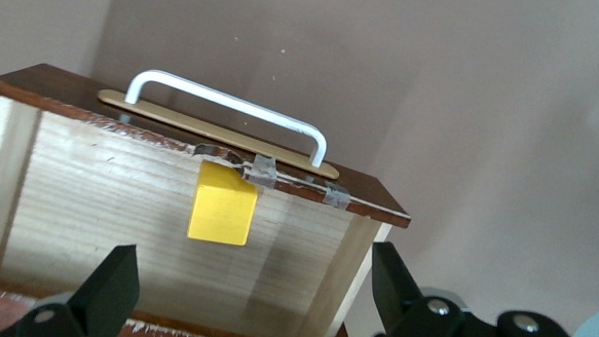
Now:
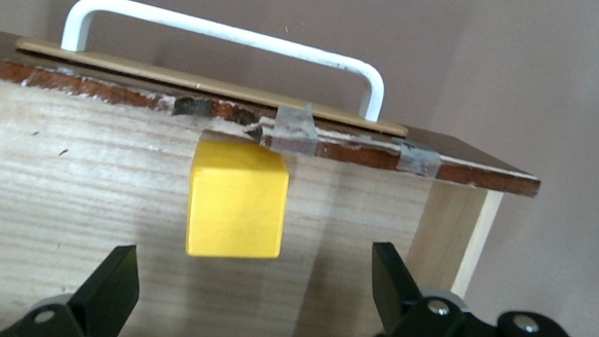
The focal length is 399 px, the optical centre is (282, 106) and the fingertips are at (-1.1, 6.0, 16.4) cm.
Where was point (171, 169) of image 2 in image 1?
[180, 178]
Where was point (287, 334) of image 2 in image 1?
[244, 298]
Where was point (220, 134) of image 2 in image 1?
[218, 164]
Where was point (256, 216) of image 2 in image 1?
[234, 218]
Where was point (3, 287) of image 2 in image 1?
[57, 242]
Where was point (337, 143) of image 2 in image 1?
[288, 183]
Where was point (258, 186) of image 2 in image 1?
[237, 200]
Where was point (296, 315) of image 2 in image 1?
[252, 286]
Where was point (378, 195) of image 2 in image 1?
[318, 212]
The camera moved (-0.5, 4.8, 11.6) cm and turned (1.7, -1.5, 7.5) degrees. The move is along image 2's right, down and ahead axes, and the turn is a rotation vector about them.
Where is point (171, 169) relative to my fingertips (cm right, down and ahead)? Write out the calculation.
Same point in image 1: (180, 178)
Lens distortion: small
Corrected for the turn = (180, 178) rotated by (-1.7, 1.5, -7.5) degrees = (201, 202)
Parallax in y = 202 − 169 = 33 px
Pixels from centre = 202 − 106 = 96 px
Depth = (focal length × move down − pixels from centre × move ahead) / parallax = (399 × 4.8 − 96 × 11.6) / 33 = (1915.2 − 1113.6) / 33 = 801.6 / 33 = 24.3 cm
Right of the camera = (x − centre x) × depth / focal length = (171 − 282) × 24.3 / 399 = -6.8 cm
Down from the camera = (y − centre y) × depth / focal length = (169 − 106) × 24.3 / 399 = 3.8 cm
Offset = (right, down, depth) − fingertips = (-6.8, 3.8, 24.3) − (-1.1, 6.0, 16.4) = (-5.7, -2.2, 7.9) cm
Between the fingers? no
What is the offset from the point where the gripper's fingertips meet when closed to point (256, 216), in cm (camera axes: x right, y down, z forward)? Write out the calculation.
Same point in image 1: (234, 218)
Lens distortion: small, but there's too little parallax to triangulate reliably
Depth ≈ 20.2 cm
Right of the camera = (x − centre x) × depth / focal length = (256 − 282) × 20.2 / 399 = -1.3 cm
Down from the camera = (y − centre y) × depth / focal length = (216 − 106) × 20.2 / 399 = 5.6 cm
Offset = (right, down, depth) − fingertips = (-1.3, 5.6, 20.2) − (-1.1, 6.0, 16.4) = (-0.2, -0.4, 3.8) cm
Between the fingers? no
